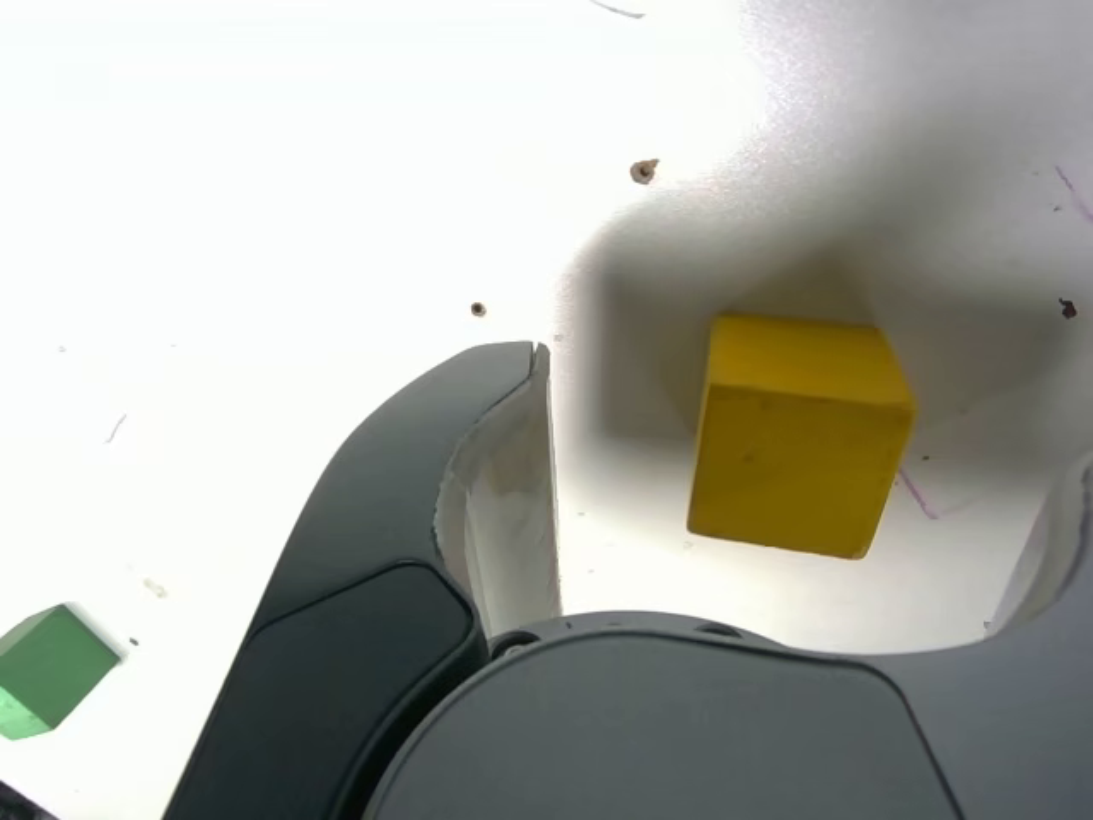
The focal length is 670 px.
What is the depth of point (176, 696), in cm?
33.6
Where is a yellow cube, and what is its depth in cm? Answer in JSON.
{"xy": [798, 436], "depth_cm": 13.9}
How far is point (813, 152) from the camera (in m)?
0.15
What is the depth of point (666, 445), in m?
0.19
